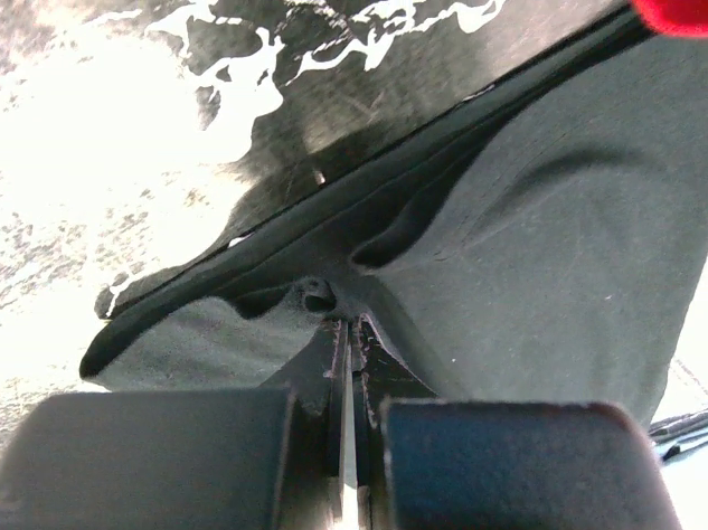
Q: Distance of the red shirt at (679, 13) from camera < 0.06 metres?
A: no
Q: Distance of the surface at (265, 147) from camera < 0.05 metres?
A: no
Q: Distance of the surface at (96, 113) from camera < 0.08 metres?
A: no
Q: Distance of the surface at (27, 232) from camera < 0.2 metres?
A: yes
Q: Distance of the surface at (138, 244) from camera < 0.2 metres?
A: yes
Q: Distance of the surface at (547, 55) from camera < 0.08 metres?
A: no
